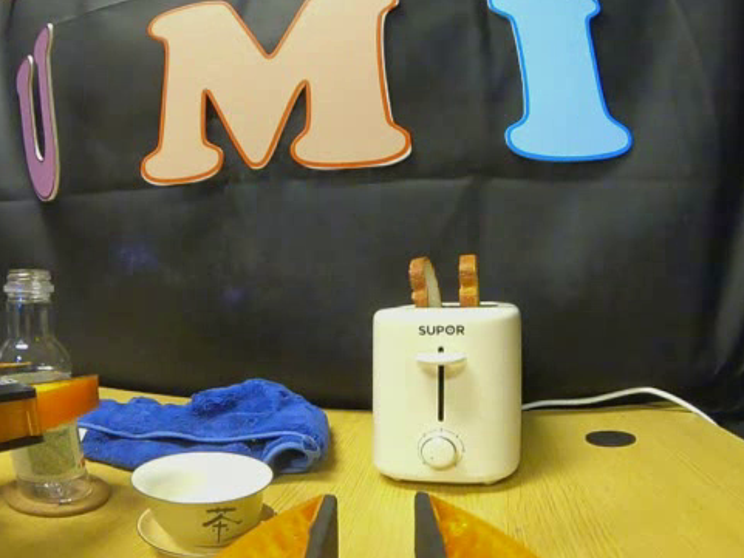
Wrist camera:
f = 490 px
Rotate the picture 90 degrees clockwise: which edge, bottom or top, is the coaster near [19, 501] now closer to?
Top
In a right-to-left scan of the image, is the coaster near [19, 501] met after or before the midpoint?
After
